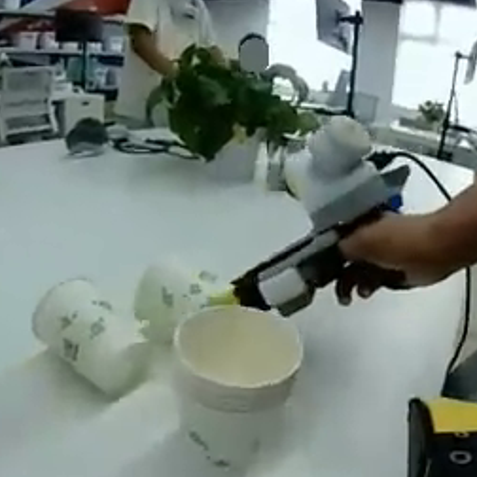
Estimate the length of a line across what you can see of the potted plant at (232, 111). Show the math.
Physical span ≈ 22.5 cm
Edge pixels: (198, 154), (261, 76)
Span in pixels = √((261 − 198)² + (154 − 76)²) = 100 px
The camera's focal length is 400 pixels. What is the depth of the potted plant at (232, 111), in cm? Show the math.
Distance from the camera = focal length × physical span / span in pixels = 400 × 22.5 / 100 = 90.0 cm
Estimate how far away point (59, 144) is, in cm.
119.3
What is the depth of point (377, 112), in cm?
508.6
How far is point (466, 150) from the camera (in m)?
2.735
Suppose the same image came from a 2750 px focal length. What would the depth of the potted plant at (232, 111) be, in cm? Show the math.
Distance from the camera = focal length × physical span / span in pixels = 2750 × 22.5 / 100 = 618.8 cm
